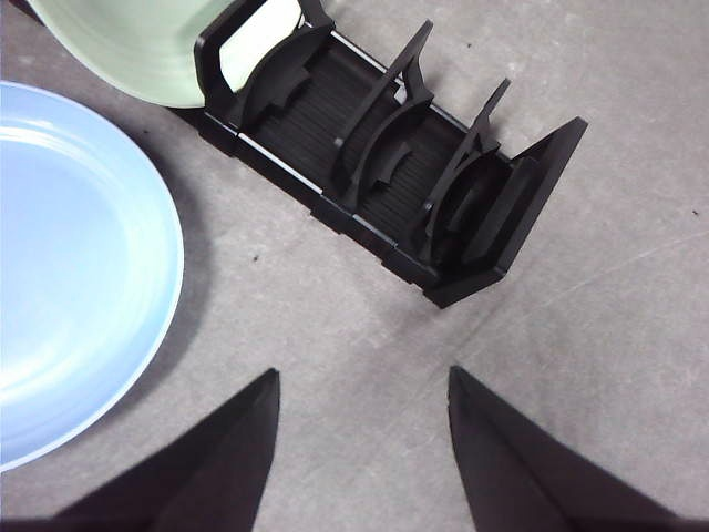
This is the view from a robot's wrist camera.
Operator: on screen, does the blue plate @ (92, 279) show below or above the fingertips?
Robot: Above.
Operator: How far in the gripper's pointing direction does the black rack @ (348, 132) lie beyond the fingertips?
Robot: ~16 cm.
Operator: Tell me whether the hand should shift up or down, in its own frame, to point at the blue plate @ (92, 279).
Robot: Down.
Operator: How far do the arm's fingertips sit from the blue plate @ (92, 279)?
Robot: ~21 cm.
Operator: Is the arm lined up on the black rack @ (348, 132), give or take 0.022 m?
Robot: No.
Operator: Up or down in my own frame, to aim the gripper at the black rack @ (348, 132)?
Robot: Up.
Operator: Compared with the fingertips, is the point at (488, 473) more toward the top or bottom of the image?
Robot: Bottom.
